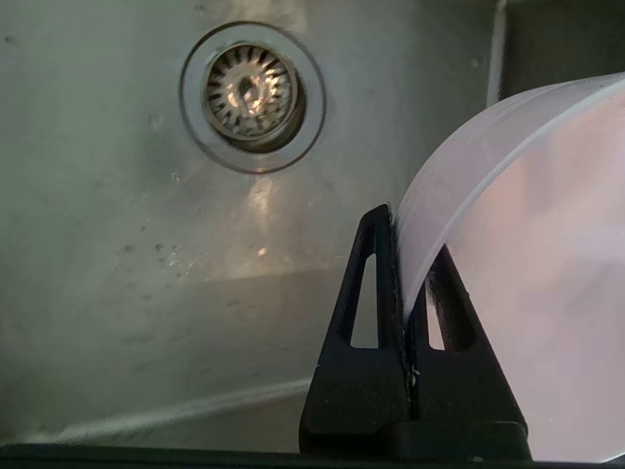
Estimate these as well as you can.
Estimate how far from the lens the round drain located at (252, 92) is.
36.0 cm

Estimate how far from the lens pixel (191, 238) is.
36.6 cm

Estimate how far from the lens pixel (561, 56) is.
34.6 cm

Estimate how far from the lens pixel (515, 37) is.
38.7 cm

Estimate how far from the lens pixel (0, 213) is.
32.4 cm

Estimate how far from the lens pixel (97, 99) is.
33.0 cm

